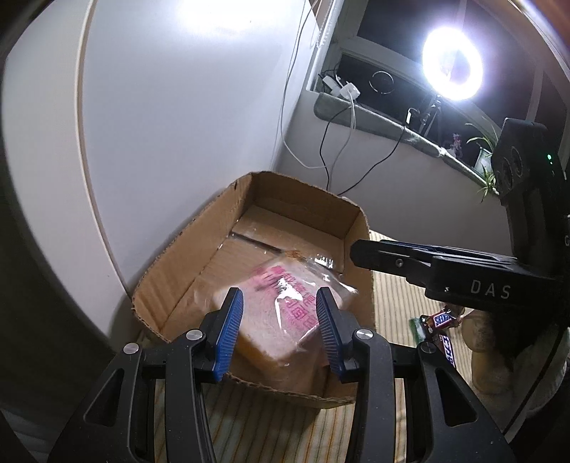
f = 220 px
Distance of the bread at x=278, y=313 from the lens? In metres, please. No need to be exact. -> 0.17 m.
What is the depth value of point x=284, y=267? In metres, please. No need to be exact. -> 0.20 m.
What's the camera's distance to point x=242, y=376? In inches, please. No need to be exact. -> 6 in.
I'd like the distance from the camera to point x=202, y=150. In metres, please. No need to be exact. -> 0.19 m.
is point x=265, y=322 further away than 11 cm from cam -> Yes.
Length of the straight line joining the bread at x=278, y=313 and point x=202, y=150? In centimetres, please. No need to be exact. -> 16 cm.
